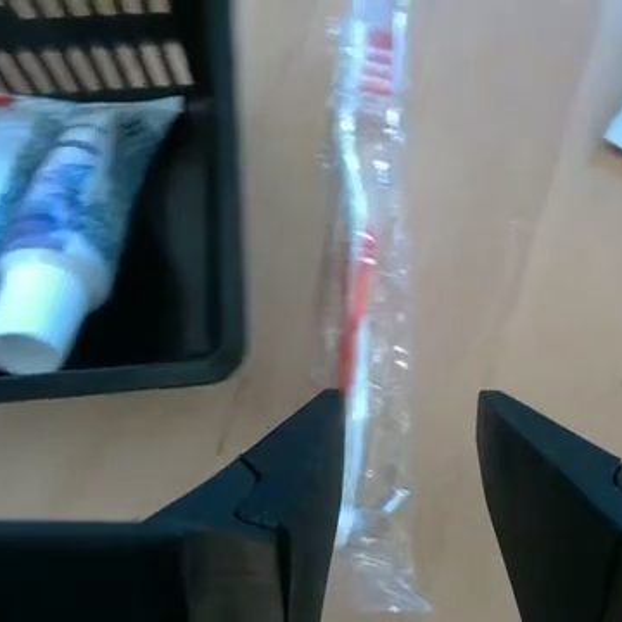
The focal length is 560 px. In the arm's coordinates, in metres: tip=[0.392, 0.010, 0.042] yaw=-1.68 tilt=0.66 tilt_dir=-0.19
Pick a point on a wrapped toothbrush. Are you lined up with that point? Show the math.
Wrapped toothbrush: pixel (363, 260)
Where the gripper would land if lowered vertically: (384, 437)
Gap right in the image ≈ -0.007 m
Gap up in the image ≈ 0.051 m
Image right, in the arm's axes = (cos(yaw), sin(yaw)) = (cos(-1.68), sin(-1.68)) = (-0.109, -0.994)
Image up, in the arm's axes = (-sin(yaw), cos(yaw)) = (0.994, -0.109)
Move = gap right × image right + gap up × image up = -0.007 × (-0.109, -0.994) + 0.051 × (0.994, -0.109) = (0.051, 0.001) m
Target = tip + move = (0.392, 0.010) + (0.051, 0.001) = (0.443, 0.011) m
Distance to move = √(0.051² + 0.001²) = 0.051 m
Lined up (within 0.02 m)? 0.051 ≥ 0.02, so no
